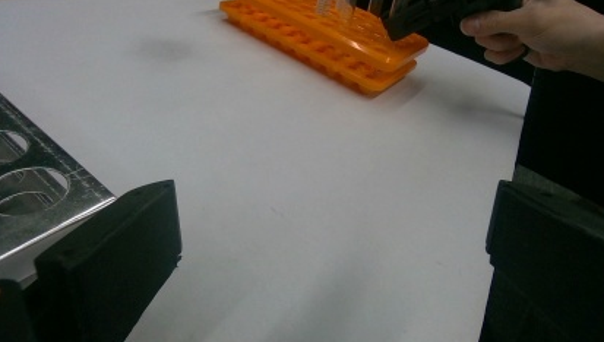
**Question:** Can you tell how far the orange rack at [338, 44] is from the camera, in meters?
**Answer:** The depth is 0.32m.

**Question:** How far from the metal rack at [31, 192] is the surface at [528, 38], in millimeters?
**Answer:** It's about 378mm.

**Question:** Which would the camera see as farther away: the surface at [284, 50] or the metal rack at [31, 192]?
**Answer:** The surface at [284, 50] lies farther out.

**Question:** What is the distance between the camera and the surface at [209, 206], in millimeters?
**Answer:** Roughly 191mm.

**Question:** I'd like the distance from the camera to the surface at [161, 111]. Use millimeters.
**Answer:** I'd estimate 247mm.

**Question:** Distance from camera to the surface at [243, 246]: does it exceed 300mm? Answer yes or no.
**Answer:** no

